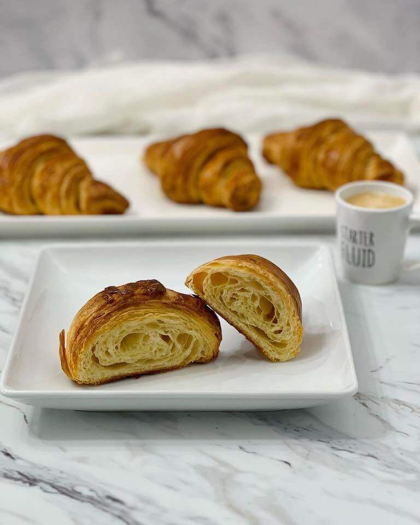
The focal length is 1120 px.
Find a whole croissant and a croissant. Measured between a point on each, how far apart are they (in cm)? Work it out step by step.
Whole croissant: pixel (328, 156), depth ≈ 84.5 cm
Croissant: pixel (138, 333), depth ≈ 60.2 cm
Gap in the image plane ≈ 17.4 cm
Depth gap = 84.5 − 60.2 = 24.3 cm
Distance = √(gap in the image plane² + depth gap²) = √(17.4² + 24.3²) = 29.9 cm
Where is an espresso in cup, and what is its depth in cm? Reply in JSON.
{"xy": [372, 229], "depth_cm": 69.7}
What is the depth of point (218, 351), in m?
0.620
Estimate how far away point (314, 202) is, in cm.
84.5
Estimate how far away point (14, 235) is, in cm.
80.1
